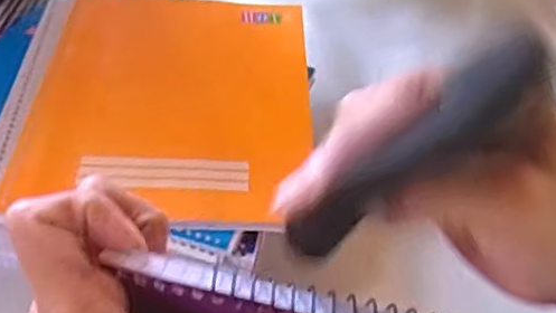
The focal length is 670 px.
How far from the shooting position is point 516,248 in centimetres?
18.9

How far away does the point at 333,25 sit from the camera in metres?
0.68

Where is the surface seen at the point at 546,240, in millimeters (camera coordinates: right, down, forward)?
(75, 23, 187)

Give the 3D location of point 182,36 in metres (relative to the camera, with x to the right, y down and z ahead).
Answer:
(-0.078, -0.099, 0.543)

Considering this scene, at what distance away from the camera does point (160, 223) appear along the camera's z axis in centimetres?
24.3

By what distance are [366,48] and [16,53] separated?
0.33m

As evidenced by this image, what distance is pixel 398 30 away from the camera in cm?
66.9

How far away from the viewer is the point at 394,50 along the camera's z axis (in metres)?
0.66

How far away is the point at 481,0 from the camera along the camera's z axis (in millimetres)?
713

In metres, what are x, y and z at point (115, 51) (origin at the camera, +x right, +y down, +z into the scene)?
(-0.129, -0.084, 0.529)

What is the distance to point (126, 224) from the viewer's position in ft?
0.73

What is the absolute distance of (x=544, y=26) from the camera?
0.68m

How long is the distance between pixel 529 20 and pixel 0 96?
1.705 ft

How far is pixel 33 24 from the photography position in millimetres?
554

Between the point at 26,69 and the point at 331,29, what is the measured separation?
0.30m

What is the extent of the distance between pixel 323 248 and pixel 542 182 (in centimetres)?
7.5
